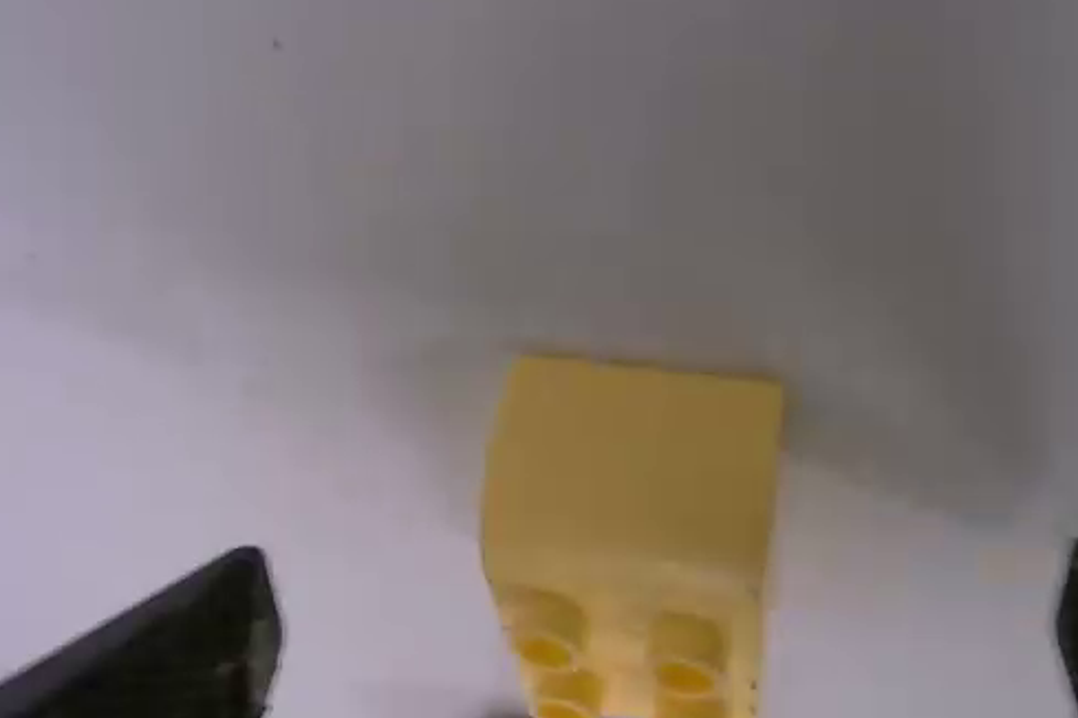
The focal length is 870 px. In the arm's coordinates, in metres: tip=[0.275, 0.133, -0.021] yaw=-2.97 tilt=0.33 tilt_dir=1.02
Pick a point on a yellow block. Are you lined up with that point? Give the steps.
Yellow block: at (631, 490)
Spot straight below the gripper: (670, 593)
Offset right in the image ≈ -0.005 m
Offset up in the image ≈ 0.012 m
Image right, in the arm's axes = (cos(yaw), sin(yaw)) = (cos(-2.97), sin(-2.97)) = (-0.985, -0.171)
Image up, in the arm's axes = (-sin(yaw), cos(yaw)) = (0.171, -0.985)
Move = offset right × image right + offset up × image up = -0.005 × (-0.985, -0.171) + 0.012 × (0.171, -0.985) = (0.007, -0.011) m
Target = tip + move = (0.275, 0.133) + (0.007, -0.011) = (0.282, 0.122) m
Distance to move = √(0.007² + (-0.011)²) = 0.013 m
Lined up (within 0.02 m)? 0.013 < 0.02, so yes
